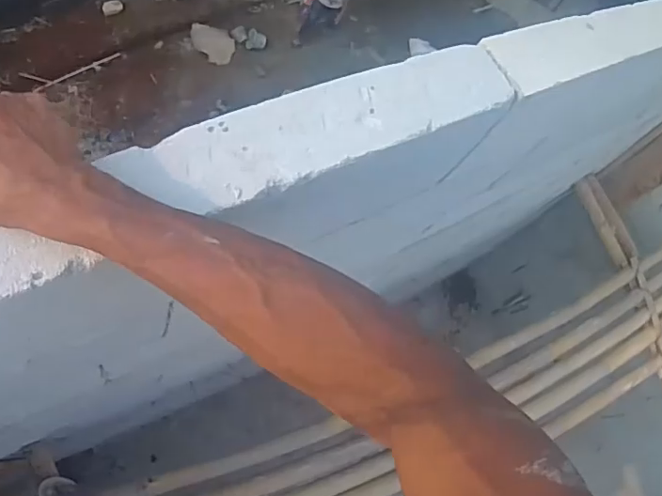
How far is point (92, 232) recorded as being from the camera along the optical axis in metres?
0.33

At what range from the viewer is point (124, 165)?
0.39 meters

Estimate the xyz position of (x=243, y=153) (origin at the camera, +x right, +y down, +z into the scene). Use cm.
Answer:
(-6.4, -7.0, 42.3)

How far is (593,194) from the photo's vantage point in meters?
2.17

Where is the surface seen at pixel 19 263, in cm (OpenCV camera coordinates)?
(-20.3, 1.0, 34.3)

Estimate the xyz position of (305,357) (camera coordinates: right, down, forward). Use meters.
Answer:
(-0.014, 0.063, 0.335)

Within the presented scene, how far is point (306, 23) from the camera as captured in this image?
834.1 centimetres

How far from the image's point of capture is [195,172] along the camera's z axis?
40.6cm

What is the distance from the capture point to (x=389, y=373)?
324mm

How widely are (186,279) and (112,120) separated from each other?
22.447 ft

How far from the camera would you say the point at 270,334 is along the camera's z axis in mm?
336

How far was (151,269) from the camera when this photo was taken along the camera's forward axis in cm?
33.0

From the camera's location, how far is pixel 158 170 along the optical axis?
0.40 metres
